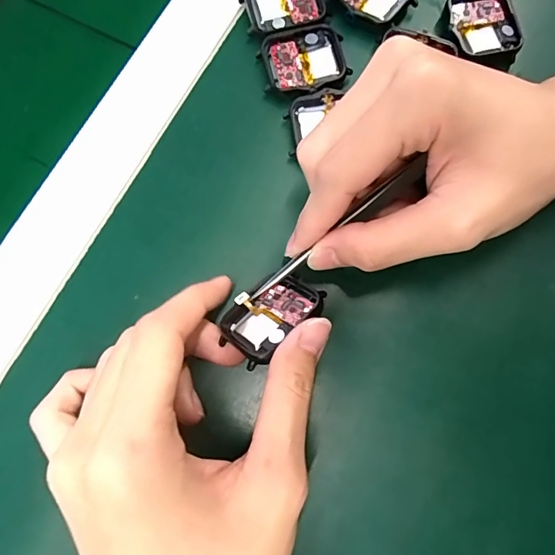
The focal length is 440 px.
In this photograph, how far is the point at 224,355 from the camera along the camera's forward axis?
207 mm

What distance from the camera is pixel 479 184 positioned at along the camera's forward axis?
0.165m

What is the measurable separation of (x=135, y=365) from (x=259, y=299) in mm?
71

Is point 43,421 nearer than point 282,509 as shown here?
No

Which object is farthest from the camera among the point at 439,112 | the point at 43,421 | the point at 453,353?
the point at 453,353

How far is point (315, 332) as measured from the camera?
18.6 cm

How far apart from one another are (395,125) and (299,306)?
0.091m

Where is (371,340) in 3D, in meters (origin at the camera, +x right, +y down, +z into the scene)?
(0.050, 0.033, 0.230)

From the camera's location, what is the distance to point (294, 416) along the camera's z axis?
17.3 cm

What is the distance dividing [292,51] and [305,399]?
0.612ft

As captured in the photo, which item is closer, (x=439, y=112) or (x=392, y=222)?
(x=439, y=112)

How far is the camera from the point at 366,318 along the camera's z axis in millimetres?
232

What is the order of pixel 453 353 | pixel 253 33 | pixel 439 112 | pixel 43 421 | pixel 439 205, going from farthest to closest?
pixel 253 33 > pixel 453 353 > pixel 43 421 > pixel 439 205 > pixel 439 112

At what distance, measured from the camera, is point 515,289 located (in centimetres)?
21.8

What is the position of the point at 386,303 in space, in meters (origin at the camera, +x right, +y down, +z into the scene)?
(0.059, 0.014, 0.232)

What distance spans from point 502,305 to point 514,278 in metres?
0.016

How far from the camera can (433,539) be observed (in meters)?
0.204

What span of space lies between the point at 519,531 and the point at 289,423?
129 millimetres

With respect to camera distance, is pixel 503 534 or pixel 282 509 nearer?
pixel 282 509

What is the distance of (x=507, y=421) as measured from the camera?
0.211 m

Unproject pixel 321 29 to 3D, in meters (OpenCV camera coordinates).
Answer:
(0.025, -0.139, 0.238)

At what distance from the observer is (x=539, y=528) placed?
0.201 m

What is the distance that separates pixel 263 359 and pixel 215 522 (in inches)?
2.43
